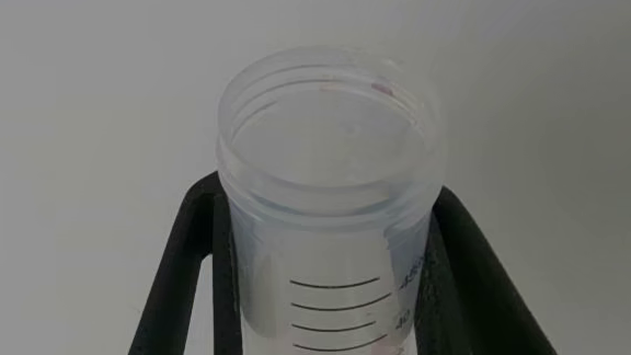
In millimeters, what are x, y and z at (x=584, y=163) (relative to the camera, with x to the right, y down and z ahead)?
(117, -5, 321)

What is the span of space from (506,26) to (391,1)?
52 mm

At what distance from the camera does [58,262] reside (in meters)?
0.28

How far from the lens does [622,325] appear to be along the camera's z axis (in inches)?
13.06

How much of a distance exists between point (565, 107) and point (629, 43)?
4.2 centimetres

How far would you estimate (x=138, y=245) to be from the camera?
0.28 metres

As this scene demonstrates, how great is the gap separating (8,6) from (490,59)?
7.60 inches

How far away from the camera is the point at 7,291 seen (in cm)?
28.6

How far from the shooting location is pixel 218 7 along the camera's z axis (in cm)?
27.1

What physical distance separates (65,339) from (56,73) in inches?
4.41

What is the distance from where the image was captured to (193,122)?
277 mm

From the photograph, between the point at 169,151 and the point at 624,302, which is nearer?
the point at 169,151

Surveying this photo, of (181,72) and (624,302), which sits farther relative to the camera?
(624,302)

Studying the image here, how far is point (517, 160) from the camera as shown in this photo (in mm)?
312

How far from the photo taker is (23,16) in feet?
0.85

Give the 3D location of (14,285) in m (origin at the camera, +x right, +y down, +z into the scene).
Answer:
(-0.127, 0.045, 0.286)

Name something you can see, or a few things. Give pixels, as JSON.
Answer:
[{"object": "clear graduated test tube", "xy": [331, 267]}]
